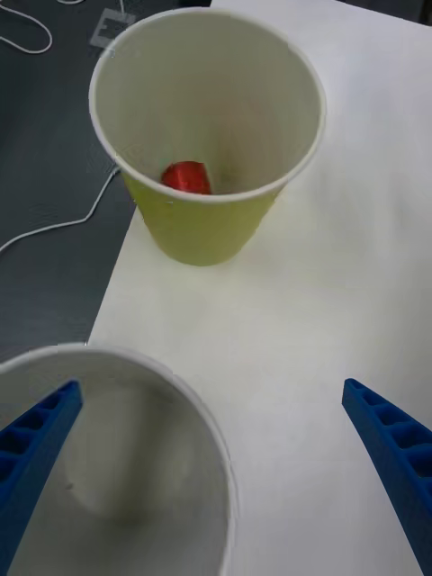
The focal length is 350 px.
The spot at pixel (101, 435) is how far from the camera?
0.44 metres
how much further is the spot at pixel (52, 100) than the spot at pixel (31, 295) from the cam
0.28 metres
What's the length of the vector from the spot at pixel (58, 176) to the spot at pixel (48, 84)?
0.50 metres
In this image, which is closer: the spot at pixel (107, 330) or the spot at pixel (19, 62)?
the spot at pixel (107, 330)
